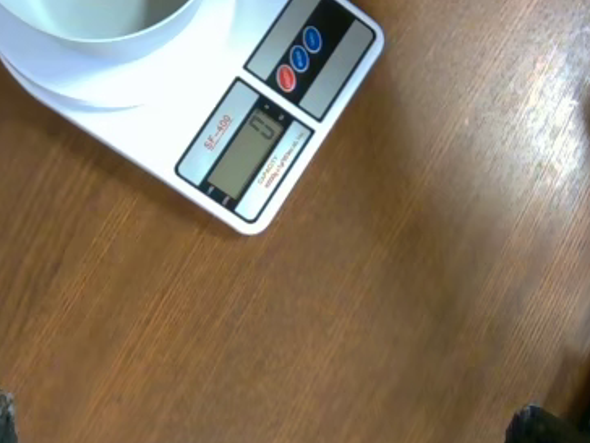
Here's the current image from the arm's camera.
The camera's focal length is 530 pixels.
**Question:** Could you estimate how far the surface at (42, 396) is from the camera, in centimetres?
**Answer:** 29.3 centimetres.

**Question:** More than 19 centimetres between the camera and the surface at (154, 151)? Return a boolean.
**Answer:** True

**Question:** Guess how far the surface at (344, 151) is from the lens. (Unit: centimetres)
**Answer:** 33.3 centimetres.

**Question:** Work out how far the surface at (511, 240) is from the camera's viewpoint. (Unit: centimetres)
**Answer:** 33.7 centimetres.

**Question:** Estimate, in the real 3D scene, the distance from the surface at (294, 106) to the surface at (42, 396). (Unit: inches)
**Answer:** 8.8 inches.

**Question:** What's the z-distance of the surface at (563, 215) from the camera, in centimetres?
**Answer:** 34.3 centimetres.

